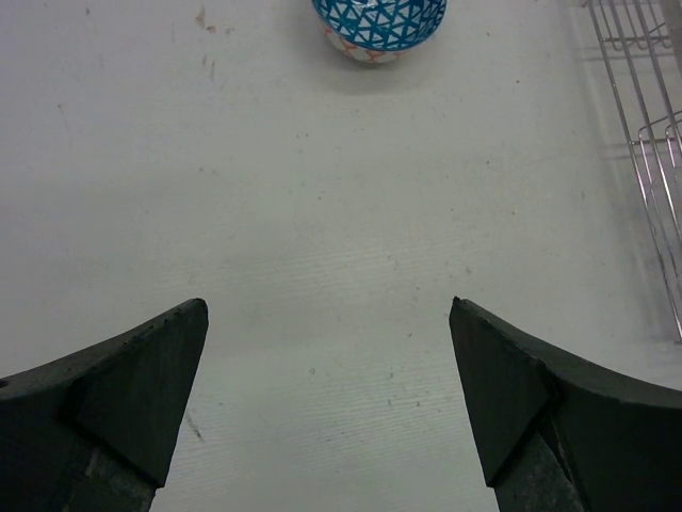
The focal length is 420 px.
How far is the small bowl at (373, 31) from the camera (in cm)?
34.7
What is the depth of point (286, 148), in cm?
36.3
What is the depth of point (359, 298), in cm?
35.1
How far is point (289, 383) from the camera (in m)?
0.331
